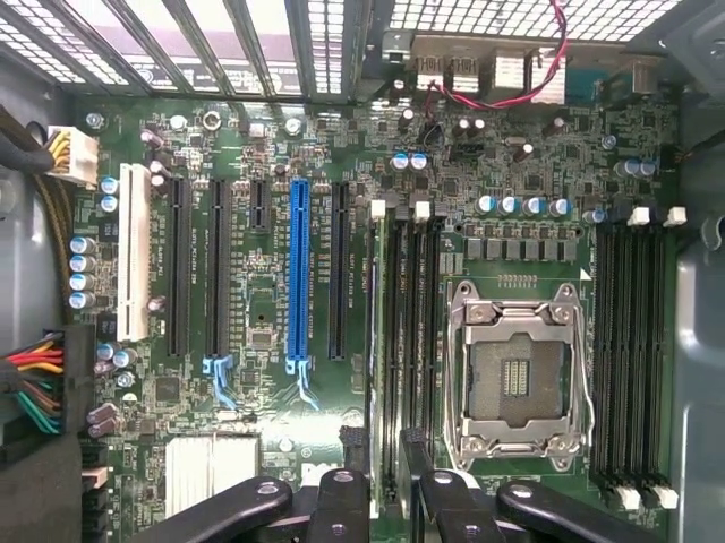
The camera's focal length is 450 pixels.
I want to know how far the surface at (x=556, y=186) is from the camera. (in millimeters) 243 millimeters.
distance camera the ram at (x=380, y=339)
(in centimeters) 23.4 centimeters.
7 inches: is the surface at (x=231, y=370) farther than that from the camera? Yes.
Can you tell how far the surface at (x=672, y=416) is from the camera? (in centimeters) 24.7 centimeters.
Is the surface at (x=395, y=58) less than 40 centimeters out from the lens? Yes.
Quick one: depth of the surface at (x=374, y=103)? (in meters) 0.236 meters.
